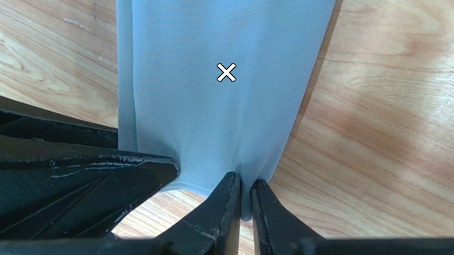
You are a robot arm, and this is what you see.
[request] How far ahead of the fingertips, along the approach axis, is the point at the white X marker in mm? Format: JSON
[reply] {"value_mm": 29}
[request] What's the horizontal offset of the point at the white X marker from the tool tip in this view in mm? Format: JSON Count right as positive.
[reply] {"right_mm": -9}
